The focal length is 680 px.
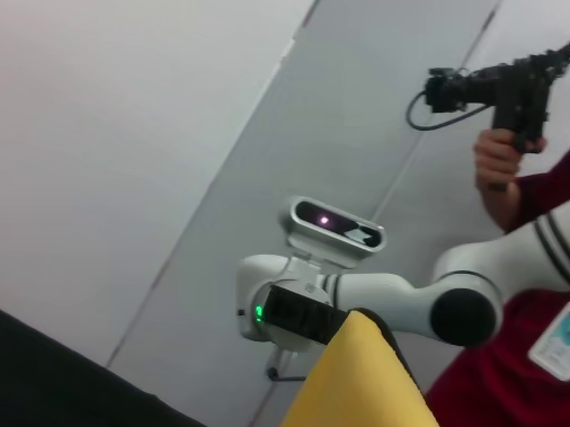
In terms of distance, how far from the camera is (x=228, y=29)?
90.5 centimetres

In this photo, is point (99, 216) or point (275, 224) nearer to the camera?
point (99, 216)

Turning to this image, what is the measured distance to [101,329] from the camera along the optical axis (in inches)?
35.85

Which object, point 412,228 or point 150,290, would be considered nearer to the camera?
point 150,290

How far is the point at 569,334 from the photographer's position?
88.4cm

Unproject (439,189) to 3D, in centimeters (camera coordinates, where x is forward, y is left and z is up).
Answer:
(143.2, -32.2, 4.9)

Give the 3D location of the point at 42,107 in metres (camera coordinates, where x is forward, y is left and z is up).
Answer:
(0.883, 0.310, 0.135)

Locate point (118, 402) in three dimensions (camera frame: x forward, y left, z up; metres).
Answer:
(0.815, 0.197, -0.225)

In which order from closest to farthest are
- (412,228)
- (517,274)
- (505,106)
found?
(517,274)
(505,106)
(412,228)

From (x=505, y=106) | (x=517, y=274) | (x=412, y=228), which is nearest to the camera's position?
(x=517, y=274)

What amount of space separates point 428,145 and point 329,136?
21.4cm

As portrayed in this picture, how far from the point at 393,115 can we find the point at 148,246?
0.752 m

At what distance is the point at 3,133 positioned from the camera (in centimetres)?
88.1

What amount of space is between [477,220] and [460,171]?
108 millimetres

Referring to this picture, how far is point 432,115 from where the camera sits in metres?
1.460

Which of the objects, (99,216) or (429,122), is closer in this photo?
(99,216)

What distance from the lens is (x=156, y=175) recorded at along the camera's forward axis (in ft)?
2.975

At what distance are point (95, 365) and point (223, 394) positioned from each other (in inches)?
26.16

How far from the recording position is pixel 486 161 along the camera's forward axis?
90.7 centimetres

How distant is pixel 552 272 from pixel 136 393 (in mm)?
499

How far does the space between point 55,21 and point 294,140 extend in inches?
28.51

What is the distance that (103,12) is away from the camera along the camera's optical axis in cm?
88.2

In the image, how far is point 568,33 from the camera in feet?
4.750
